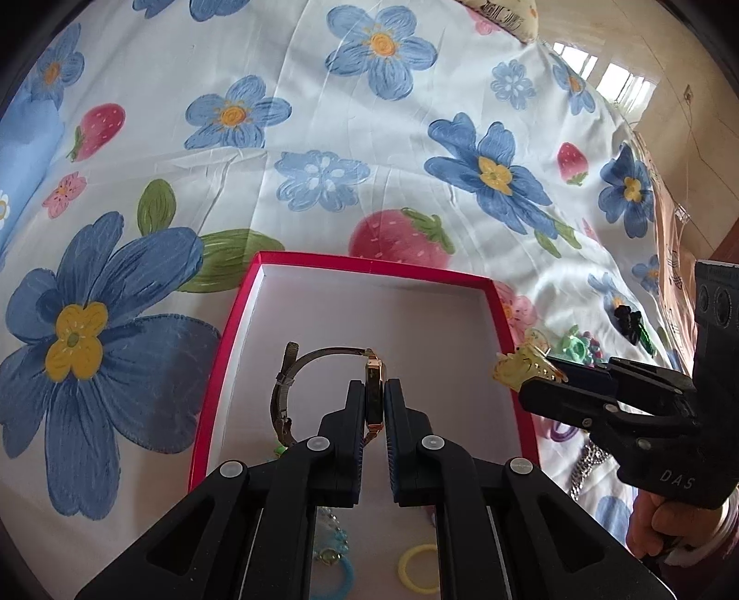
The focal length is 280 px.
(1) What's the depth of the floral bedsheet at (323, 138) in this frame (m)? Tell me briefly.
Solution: About 0.321 meters.
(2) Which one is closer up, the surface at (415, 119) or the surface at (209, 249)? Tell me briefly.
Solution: The surface at (209, 249), it seems.
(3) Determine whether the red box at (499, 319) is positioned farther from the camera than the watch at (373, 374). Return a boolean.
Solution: True
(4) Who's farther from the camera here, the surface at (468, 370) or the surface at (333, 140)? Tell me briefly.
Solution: I think the surface at (333, 140).
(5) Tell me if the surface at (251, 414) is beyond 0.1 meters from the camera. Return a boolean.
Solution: True
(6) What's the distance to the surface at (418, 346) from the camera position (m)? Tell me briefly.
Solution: The depth is 0.222 meters.
